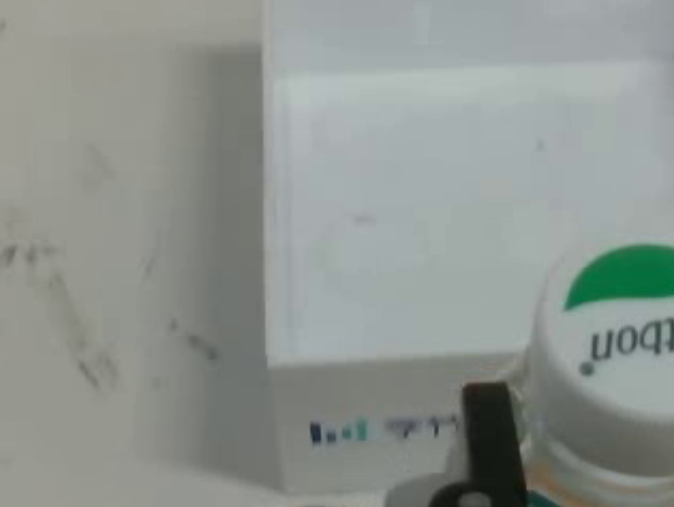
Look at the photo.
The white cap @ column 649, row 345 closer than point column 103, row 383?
yes
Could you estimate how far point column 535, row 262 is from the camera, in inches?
19.1
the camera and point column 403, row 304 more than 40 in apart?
no
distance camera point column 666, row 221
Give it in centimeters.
49.3
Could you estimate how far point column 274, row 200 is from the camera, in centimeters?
41.6
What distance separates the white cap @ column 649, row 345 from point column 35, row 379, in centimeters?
33.4
